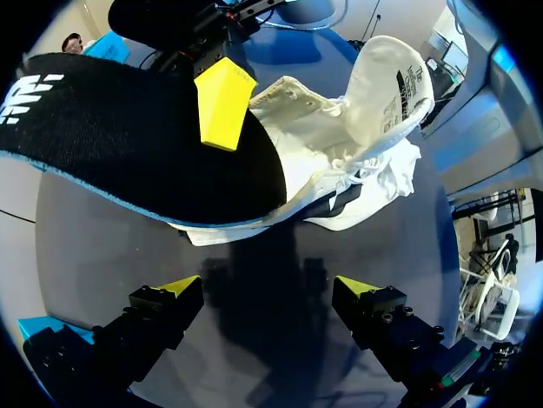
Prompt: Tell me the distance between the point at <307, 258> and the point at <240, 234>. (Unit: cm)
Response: 7.7 centimeters

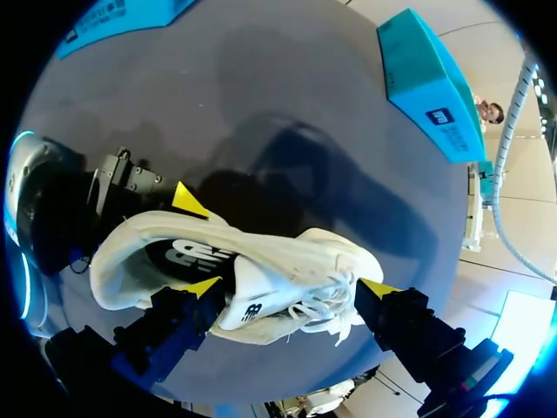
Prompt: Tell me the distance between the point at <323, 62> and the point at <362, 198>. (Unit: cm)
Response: 22.5 centimeters

